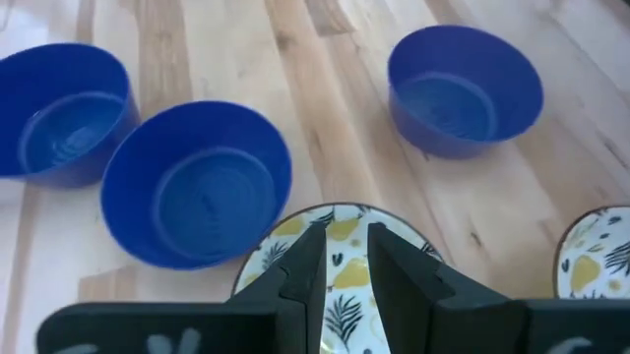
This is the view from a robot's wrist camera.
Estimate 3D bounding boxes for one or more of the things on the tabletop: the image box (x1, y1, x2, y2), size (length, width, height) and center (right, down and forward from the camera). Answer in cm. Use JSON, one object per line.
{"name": "blue plastic bowl", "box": [388, 26, 543, 158], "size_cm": [11.6, 11.1, 4.2], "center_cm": [11.2, -6.7, 26.1]}

